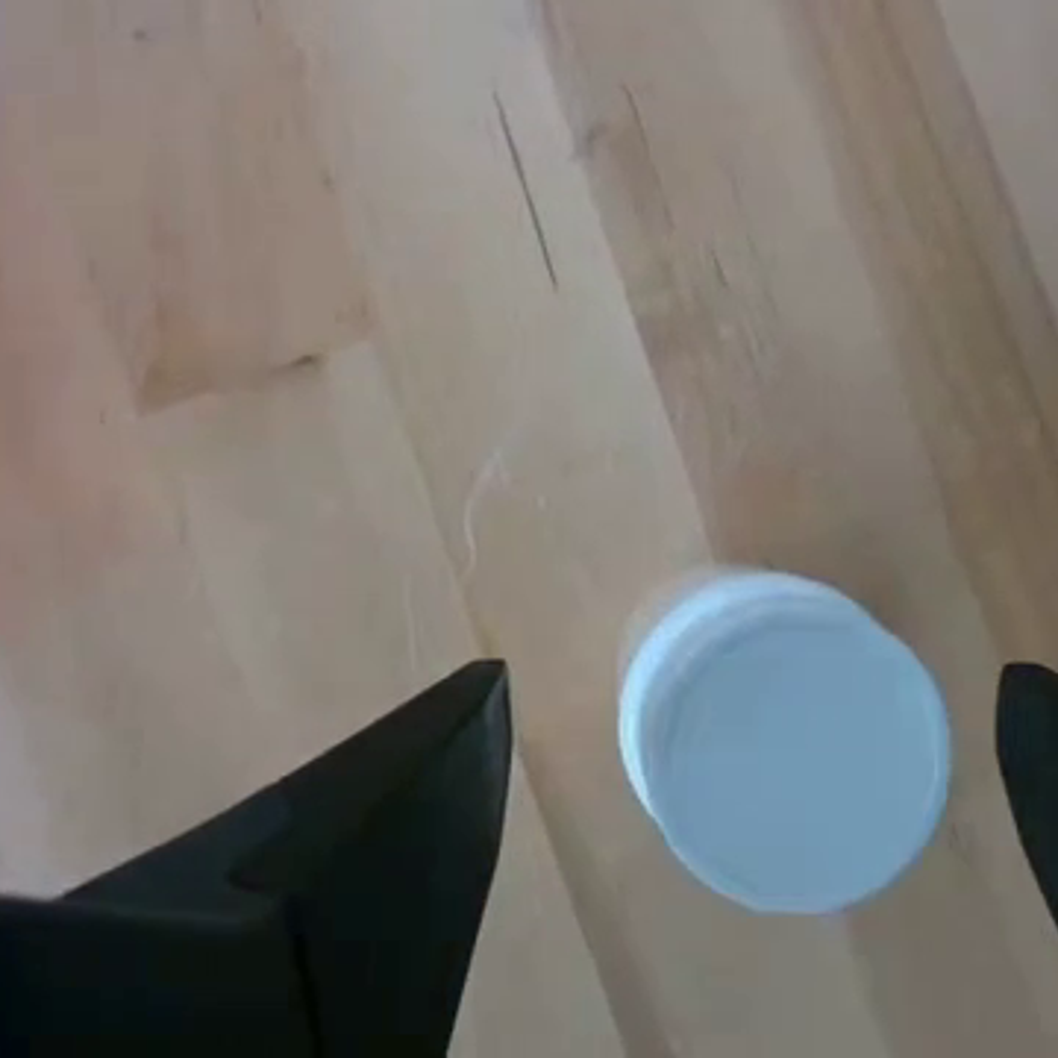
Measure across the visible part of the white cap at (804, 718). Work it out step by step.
True span ≈ 3.6 cm
Endpoints: (674, 849), (890, 633)
Span in pixels = √((890 - 674)² + (849 - 633)²) = 305 px
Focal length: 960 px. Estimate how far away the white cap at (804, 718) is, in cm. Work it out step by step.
Depth = focal length × true span / span in pixels = 960 × 3.6 / 305 = 11.3 cm
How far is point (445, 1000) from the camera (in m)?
0.085
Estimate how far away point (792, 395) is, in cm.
18.1
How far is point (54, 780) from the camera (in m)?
0.171
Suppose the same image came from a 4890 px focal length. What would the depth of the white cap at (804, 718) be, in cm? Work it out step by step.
Depth = focal length × true span / span in pixels = 4890 × 3.6 / 305 = 57.7 cm
